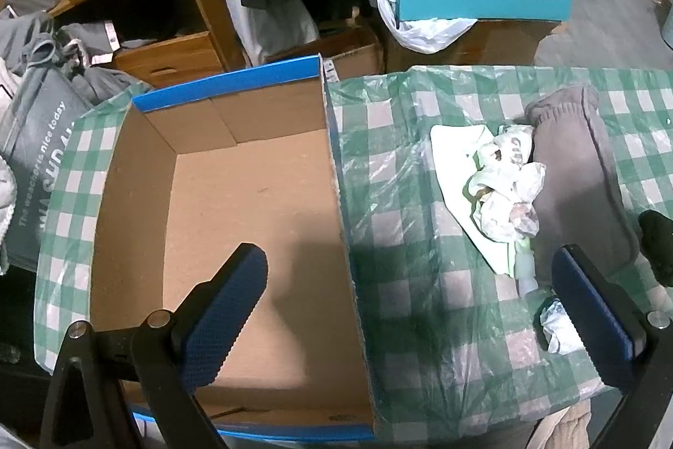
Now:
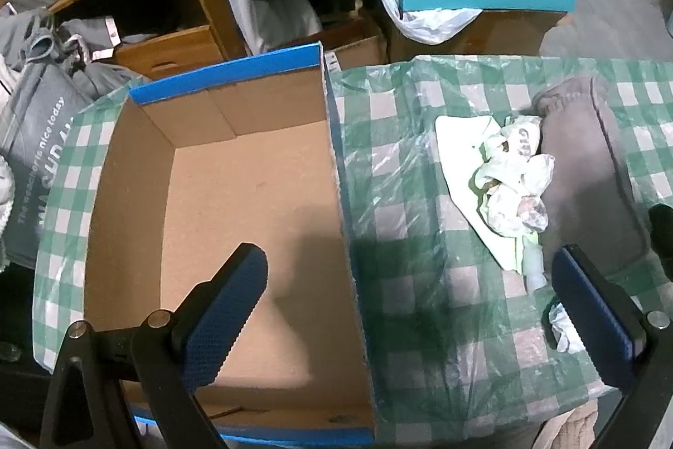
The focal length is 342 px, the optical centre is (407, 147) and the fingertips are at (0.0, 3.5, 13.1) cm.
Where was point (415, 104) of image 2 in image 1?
[411, 113]
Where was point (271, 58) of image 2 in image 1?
[272, 69]
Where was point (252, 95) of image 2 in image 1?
[253, 104]
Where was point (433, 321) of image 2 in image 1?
[429, 324]
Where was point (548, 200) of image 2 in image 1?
[540, 206]
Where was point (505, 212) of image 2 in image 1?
[498, 218]
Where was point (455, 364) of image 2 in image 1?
[450, 365]
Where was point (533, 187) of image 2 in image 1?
[525, 194]
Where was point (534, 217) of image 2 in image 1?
[526, 223]
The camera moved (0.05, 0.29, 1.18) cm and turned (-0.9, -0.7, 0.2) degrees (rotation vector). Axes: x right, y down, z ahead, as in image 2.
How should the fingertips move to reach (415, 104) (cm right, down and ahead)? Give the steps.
In image 1: (411, 113)
Lens distortion: small
Corrected for the turn = (411, 113) rotated by (0.9, 0.7, -0.2) degrees = (415, 108)
Shift in y = 108 - 104 = 4 px, too small to triangulate
Estimated depth ≈ 36.8 cm
Right of the camera = (x - centre x) · depth / focal length = (415 - 407) · 36.8 / 342 = 0.9 cm
Down from the camera = (y - centre y) · depth / focal length = (104 - 147) · 36.8 / 342 = -4.6 cm
From the fingertips = (right, down, depth) - fingertips = (0.9, -4.6, 36.8) - (0.0, 3.5, 13.1) = (0.9, -8.1, 23.7) cm
Would closing now pinch that exact spot? no
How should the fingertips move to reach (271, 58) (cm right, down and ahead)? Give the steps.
In image 1: (272, 69)
Lens distortion: small
Corrected for the turn = (272, 69) rotated by (0.9, 0.7, -0.2) degrees = (276, 64)
Shift in y = 64 - 58 = 6 px, too small to triangulate
Estimated depth ≈ 28.3 cm
Right of the camera ≈ -12.2 cm
Down from the camera ≈ -7.9 cm
From the fingertips = (right, down, depth) - fingertips = (-12.2, -7.9, 28.3) - (0.0, 3.5, 13.1) = (-12.2, -11.4, 15.2) cm
Would closing now pinch that exact spot? no
